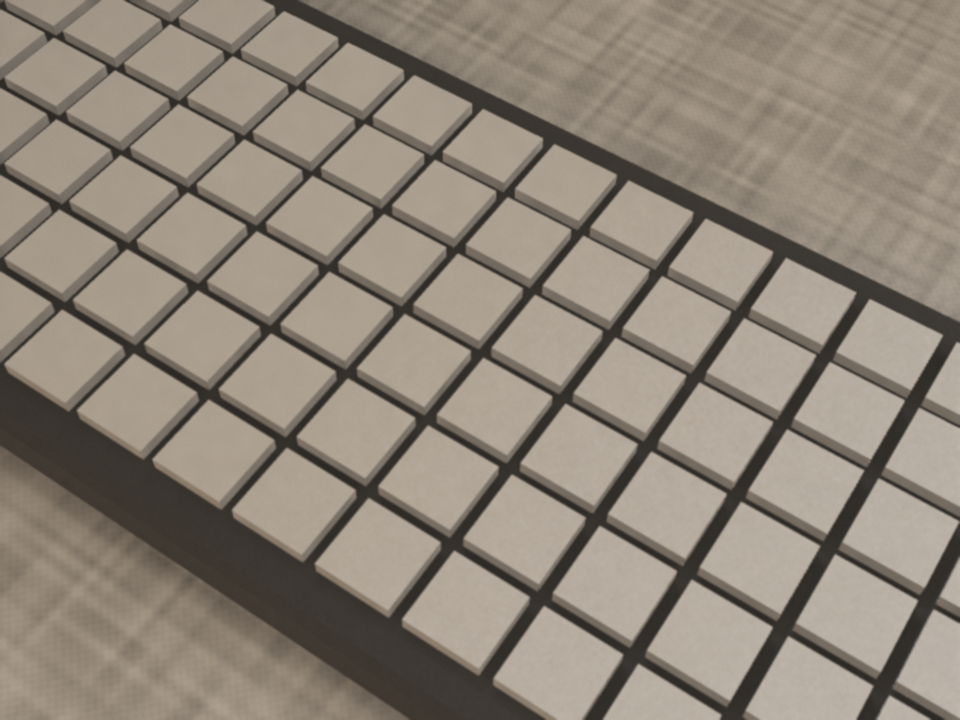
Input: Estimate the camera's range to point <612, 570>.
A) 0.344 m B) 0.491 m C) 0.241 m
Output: C
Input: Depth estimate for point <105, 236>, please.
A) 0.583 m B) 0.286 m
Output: B
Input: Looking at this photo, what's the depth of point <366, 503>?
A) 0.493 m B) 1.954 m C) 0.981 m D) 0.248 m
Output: D
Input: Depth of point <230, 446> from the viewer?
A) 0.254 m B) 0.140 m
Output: A
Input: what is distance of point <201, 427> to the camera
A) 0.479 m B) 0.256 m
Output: B
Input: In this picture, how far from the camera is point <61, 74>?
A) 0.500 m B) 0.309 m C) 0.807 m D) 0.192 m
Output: B
